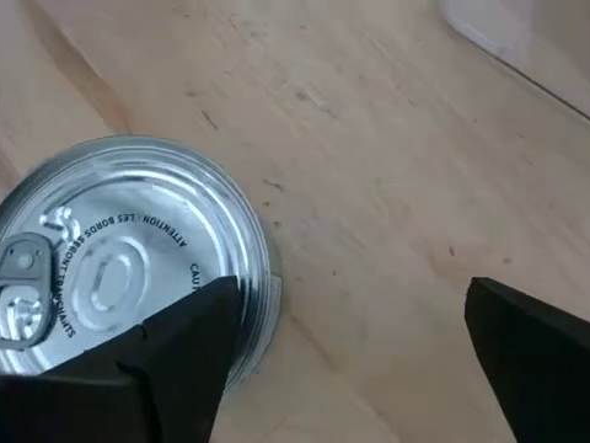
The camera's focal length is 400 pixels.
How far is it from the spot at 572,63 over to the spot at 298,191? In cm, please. 11.8 centimetres.
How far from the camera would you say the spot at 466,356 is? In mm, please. 132 millimetres.
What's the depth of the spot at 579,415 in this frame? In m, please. 0.063 metres.
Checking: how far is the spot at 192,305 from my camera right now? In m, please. 0.085 metres.
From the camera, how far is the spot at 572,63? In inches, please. 5.9 inches.
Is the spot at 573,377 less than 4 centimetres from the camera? No.
